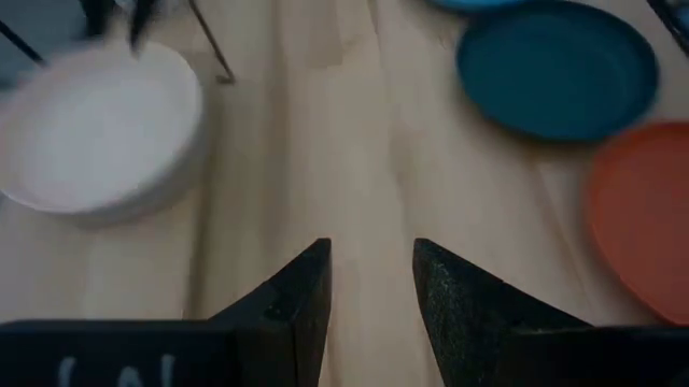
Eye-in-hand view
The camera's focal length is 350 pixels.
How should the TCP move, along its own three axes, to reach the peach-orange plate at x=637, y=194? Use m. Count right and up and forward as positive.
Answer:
[0.257, -0.051, 0.204]
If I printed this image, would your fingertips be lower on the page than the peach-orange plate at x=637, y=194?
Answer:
yep
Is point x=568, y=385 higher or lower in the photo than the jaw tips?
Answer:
lower
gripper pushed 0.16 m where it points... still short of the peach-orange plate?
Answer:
yep
